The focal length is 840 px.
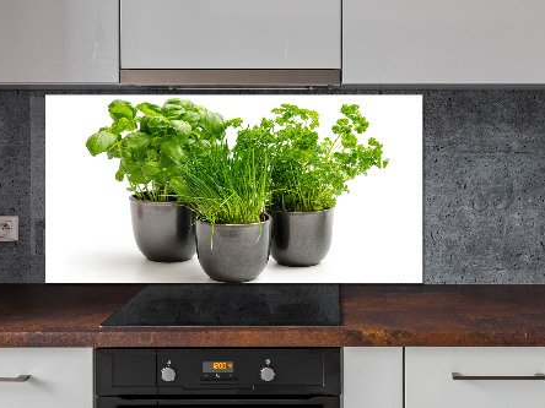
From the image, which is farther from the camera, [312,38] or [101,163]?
[101,163]

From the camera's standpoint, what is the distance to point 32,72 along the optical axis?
202cm

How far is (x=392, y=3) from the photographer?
195 cm

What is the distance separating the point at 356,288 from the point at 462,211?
37cm

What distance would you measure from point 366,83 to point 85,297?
2.94 ft

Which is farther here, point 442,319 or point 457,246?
point 457,246

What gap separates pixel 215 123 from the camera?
7.51ft

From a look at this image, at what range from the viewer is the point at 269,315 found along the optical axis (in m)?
1.84

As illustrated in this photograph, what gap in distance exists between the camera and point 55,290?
90.4 inches

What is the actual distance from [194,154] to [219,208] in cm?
16

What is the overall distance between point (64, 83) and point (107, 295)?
55 centimetres

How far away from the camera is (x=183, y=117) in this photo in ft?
7.50

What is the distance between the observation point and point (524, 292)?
215 cm

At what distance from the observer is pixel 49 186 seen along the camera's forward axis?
243cm

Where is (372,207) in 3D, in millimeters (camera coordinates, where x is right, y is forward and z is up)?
(286, 2367, -10)

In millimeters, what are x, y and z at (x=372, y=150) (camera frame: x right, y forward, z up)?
(281, 2332, 152)

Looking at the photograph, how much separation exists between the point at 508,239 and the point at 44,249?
4.30 ft

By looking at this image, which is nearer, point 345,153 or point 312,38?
point 312,38

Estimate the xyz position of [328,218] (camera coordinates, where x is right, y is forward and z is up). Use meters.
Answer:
(0.16, 2.35, -0.04)

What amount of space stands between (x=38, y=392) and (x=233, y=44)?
883 millimetres

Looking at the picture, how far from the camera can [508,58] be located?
1928 millimetres
